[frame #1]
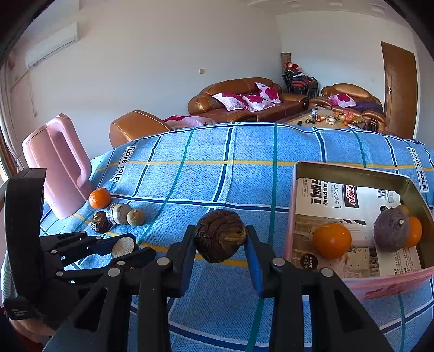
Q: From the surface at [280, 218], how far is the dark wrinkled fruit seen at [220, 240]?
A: 11.4 cm
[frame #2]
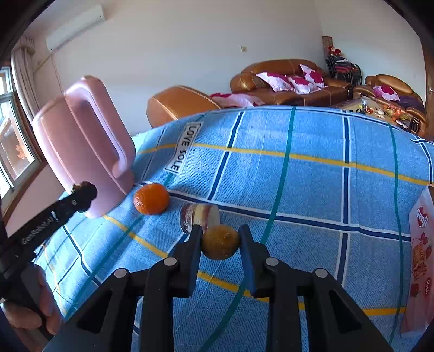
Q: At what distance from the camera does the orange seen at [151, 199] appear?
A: 18.9 cm
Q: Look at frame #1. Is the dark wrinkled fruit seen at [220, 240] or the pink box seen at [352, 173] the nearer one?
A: the dark wrinkled fruit
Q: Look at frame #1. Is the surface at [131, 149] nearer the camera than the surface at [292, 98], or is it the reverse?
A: the surface at [131, 149]
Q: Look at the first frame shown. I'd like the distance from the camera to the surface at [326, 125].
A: 124.5 cm
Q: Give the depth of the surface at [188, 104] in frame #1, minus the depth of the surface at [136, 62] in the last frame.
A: 90.7 cm
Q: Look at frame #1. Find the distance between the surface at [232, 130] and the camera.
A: 28.3 cm
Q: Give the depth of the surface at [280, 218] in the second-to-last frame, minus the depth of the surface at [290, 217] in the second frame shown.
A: 3.4 cm
